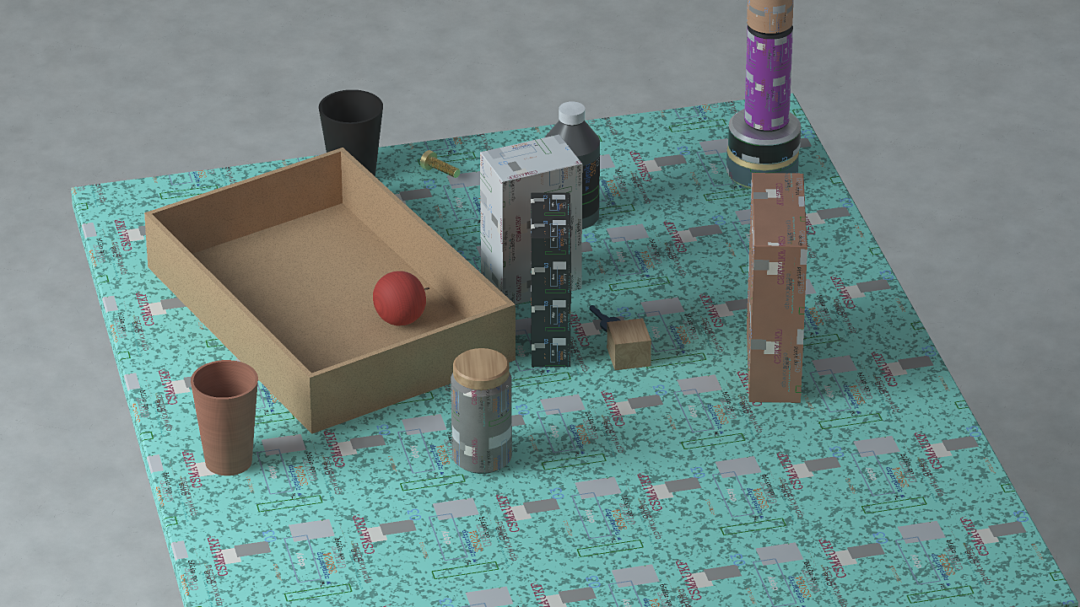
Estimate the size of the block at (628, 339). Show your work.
Real size ≈ 5.3 cm
Edges: (626, 320), (631, 367)
Apparent size = √((631 − 626)² + (367 − 320)²) = 47 px
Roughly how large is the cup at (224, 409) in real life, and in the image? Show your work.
Real size ≈ 12.3 cm
Edges: (224, 360), (224, 475)
Apparent size = 475 − 360 = 115 px
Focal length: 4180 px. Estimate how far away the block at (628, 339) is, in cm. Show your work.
Distance from the camera = focal length × real size ÷ apparent size = 4180 × 5.3 ÷ 47 = 471.4 cm
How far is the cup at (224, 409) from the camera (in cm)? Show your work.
Distance from the camera = focal length × real size ÷ apparent size = 4180 × 12.3 ÷ 115 = 447.1 cm
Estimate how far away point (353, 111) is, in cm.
493.7
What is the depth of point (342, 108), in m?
4.932
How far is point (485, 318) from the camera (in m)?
4.582
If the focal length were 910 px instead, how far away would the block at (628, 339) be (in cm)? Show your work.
Distance from the camera = focal length × real size ÷ apparent size = 910 × 5.3 ÷ 47 = 102.6 cm
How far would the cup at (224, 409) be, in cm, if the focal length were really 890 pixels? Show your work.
Distance from the camera = focal length × real size ÷ apparent size = 890 × 12.3 ÷ 115 = 95.2 cm
